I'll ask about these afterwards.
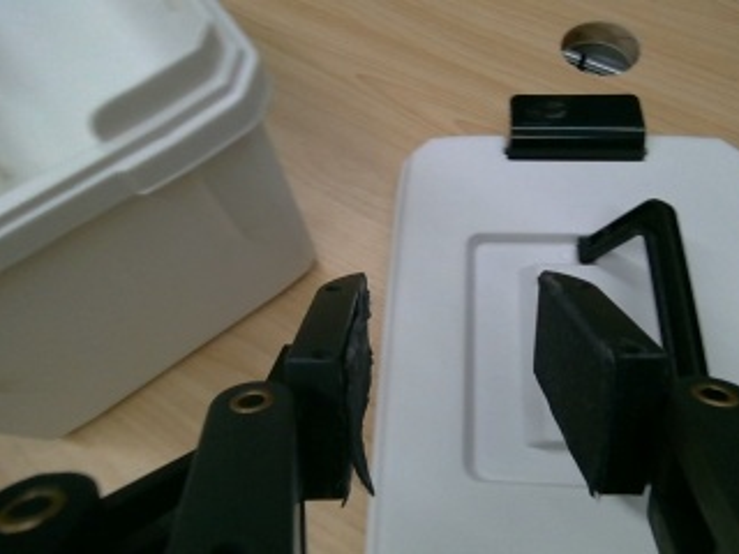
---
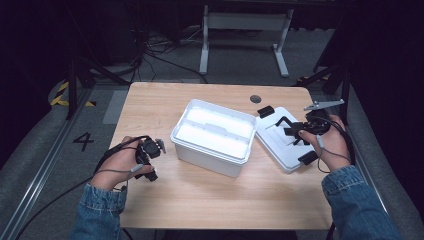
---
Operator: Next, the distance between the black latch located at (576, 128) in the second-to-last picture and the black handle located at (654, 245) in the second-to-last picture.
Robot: ~9.5cm
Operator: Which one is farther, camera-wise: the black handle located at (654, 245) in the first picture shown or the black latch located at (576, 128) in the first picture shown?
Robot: the black latch
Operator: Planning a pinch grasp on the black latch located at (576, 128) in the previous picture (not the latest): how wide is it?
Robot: ~3.4cm
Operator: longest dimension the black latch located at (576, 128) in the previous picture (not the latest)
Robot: ~6.6cm
